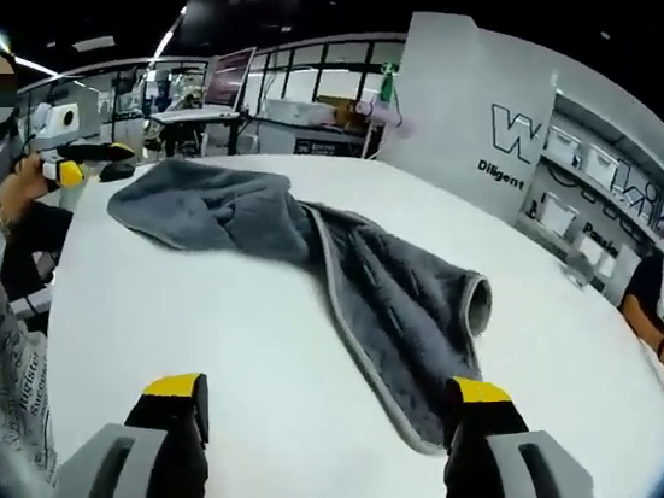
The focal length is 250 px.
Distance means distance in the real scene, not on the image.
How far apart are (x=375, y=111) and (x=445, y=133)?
0.769 meters

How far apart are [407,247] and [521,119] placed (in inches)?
100.14

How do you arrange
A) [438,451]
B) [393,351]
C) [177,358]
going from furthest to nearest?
[393,351] → [177,358] → [438,451]

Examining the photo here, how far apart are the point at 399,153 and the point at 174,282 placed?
108.50 inches

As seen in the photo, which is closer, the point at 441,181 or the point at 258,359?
the point at 258,359

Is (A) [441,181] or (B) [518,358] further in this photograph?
(A) [441,181]

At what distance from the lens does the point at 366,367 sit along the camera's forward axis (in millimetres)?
183

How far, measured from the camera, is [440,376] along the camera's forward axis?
0.558 ft

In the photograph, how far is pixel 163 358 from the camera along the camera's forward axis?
0.144 meters

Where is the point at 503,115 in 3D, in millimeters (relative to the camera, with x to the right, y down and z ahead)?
(1651, -1306, 1783)

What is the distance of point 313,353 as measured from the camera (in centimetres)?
18.8

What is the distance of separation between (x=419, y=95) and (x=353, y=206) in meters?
2.486

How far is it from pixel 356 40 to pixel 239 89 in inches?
148.87

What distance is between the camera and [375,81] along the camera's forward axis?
10.277ft

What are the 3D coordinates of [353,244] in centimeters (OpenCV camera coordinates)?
(2.4, -0.5, 28.5)

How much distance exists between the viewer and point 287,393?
0.496 ft

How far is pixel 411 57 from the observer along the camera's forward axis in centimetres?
212.4

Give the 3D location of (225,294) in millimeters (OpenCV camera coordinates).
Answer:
(-99, 42, 220)

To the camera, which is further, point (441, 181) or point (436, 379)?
point (441, 181)

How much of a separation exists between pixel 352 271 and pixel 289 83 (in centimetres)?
527.7

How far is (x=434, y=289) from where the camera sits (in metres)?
0.241

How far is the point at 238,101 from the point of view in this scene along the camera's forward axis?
680 mm

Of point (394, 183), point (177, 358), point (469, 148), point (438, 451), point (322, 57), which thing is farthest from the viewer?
point (322, 57)
